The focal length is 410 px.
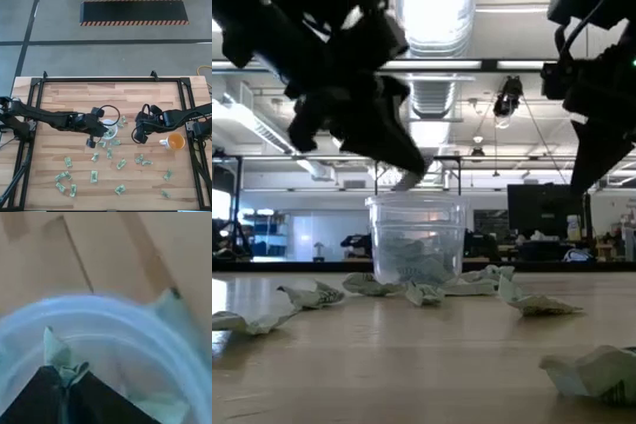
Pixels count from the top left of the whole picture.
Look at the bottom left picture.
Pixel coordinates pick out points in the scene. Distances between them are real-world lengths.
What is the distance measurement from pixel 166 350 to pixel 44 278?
0.463 feet

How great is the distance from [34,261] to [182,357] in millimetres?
161

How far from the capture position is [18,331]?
0.523 ft

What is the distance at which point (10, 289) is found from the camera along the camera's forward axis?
0.877 ft

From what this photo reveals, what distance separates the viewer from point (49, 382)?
0.307 feet

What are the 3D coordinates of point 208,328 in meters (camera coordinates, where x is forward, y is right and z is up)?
(0.224, 0.052, -0.005)

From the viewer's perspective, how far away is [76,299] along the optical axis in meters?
0.153

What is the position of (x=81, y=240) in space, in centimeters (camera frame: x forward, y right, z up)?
(26.6, -1.7, 5.1)

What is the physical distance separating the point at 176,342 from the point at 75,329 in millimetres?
45

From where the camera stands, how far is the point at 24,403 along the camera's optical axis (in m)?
0.080

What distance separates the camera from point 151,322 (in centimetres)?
14.3

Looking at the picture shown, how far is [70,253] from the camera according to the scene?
0.264 m

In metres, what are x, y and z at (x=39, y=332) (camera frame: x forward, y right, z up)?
(0.164, -0.028, -0.006)

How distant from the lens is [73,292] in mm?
254

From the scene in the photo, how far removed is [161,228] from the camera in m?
0.253
